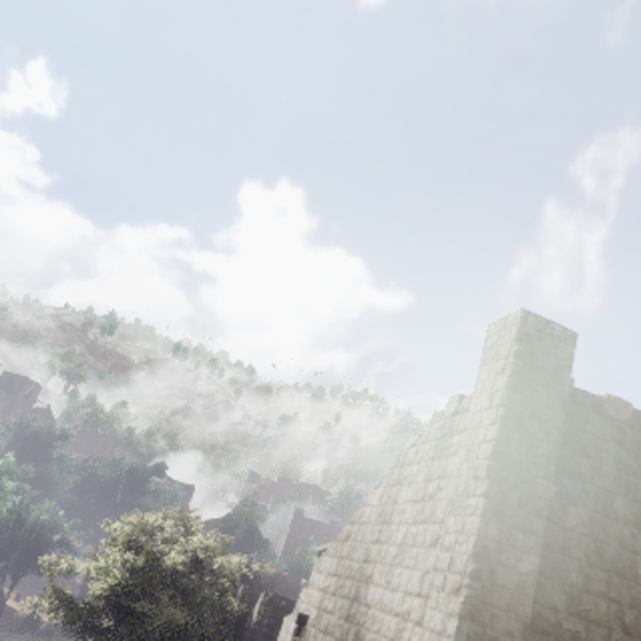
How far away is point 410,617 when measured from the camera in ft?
40.0

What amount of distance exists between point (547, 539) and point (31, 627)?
36755mm

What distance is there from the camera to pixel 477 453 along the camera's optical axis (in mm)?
11449

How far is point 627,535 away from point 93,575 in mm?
18083

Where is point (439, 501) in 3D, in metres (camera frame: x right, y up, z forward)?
(2.53, -3.76, 12.94)

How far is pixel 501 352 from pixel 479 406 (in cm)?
113

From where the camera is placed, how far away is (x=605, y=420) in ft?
39.7

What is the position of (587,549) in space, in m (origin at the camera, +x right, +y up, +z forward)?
(4.98, -4.24, 11.20)

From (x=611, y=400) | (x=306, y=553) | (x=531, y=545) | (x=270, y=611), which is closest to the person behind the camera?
(x=531, y=545)

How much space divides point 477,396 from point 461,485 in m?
1.79

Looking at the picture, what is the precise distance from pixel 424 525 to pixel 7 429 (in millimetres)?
58424

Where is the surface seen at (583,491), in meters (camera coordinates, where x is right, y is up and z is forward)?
(5.03, -3.24, 11.54)

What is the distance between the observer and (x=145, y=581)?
933 inches

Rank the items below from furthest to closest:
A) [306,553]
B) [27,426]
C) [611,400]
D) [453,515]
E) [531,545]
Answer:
1. [27,426]
2. [306,553]
3. [611,400]
4. [453,515]
5. [531,545]

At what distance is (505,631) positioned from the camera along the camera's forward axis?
394 inches

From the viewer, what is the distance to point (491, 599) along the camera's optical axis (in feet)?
33.2

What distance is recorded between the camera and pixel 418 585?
487 inches

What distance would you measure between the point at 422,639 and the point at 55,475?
189 feet

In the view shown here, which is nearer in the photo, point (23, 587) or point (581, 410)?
point (581, 410)

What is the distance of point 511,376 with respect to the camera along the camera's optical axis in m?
11.4

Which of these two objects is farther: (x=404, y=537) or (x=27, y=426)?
(x=27, y=426)

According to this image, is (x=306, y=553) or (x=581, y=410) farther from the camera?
(x=306, y=553)

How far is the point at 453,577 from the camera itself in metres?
10.6
